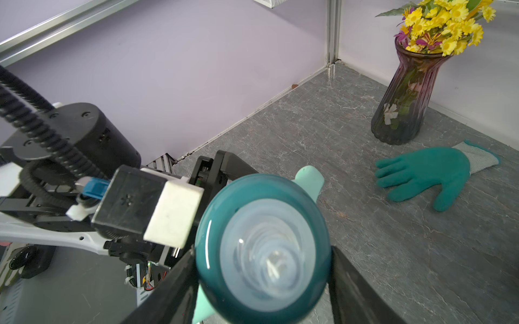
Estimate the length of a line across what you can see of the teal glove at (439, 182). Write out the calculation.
Physical span: about 13.2 cm
Endpoints: (433, 147), (445, 210)
Apparent span = sqrt((445 - 433)^2 + (210 - 147)^2) = 64 px
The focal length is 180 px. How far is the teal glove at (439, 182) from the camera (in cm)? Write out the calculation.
Depth = focal length * physical span / apparent span = 180 * 13.2 / 64 = 37.1 cm
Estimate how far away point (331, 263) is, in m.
0.086
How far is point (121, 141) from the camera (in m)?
0.175
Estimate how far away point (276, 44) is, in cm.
58.6
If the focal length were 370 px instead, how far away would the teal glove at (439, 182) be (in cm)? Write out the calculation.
Depth = focal length * physical span / apparent span = 370 * 13.2 / 64 = 76.3 cm
